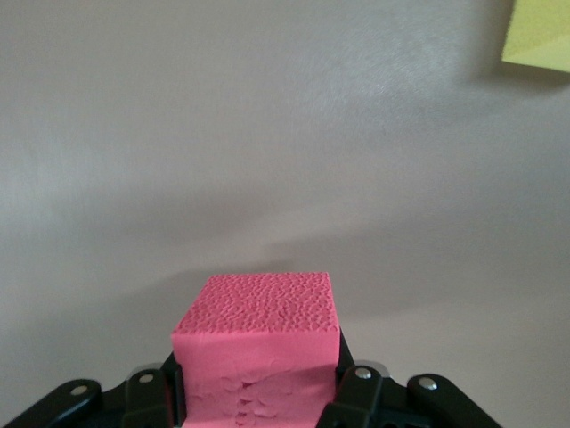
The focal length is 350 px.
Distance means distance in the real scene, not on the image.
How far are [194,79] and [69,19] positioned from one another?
0.076 meters

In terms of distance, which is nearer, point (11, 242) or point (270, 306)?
point (270, 306)

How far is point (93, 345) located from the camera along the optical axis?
233 millimetres

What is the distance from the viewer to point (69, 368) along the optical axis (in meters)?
0.235

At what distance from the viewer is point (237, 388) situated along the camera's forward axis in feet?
0.382

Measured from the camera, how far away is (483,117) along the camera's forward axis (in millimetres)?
226

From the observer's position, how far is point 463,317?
253 mm

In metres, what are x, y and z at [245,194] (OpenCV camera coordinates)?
(-0.027, -0.013, 0.223)

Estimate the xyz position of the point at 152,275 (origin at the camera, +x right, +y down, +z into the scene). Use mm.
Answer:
(-89, 40, 227)

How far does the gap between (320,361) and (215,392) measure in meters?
0.037

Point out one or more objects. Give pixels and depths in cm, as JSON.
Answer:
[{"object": "red block", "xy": [259, 357], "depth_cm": 11.4}]

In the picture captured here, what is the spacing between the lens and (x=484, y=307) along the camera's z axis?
25.3cm

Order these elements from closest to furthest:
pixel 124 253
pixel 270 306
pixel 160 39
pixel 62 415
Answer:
pixel 62 415, pixel 270 306, pixel 160 39, pixel 124 253

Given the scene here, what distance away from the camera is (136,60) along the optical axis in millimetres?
202

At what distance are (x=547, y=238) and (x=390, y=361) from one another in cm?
14.4

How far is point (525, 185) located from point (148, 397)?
258 millimetres

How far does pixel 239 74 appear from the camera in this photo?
0.208 meters
